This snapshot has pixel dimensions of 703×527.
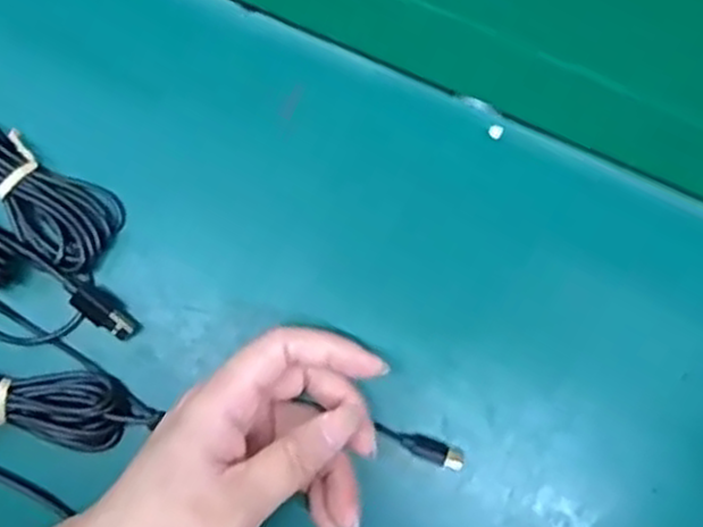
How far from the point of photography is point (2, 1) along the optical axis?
393 millimetres

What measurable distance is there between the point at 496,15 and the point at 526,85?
0.043m

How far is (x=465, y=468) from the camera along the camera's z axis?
0.371m

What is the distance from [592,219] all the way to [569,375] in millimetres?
72

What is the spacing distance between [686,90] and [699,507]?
22.1 centimetres

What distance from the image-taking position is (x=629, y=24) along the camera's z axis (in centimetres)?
45.8

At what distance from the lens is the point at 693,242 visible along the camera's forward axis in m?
0.375

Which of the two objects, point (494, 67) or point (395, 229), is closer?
point (395, 229)

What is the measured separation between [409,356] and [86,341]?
14.8 cm

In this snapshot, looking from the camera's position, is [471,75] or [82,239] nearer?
[82,239]

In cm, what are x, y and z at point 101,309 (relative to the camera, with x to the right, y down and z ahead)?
(-11.2, 2.0, 36.4)

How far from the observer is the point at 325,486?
1.116ft

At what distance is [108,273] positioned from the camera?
37.4 cm

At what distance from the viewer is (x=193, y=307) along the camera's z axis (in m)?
0.379

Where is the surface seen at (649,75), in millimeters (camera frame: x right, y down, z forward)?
(161, -102, 463)

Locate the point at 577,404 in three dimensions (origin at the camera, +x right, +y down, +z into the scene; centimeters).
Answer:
(9.8, 6.2, 36.9)

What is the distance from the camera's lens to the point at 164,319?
377 millimetres

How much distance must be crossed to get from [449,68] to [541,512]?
0.824 feet

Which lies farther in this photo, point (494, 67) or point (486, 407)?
point (494, 67)

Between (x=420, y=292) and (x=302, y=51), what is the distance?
0.124m

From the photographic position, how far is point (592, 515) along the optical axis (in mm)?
366
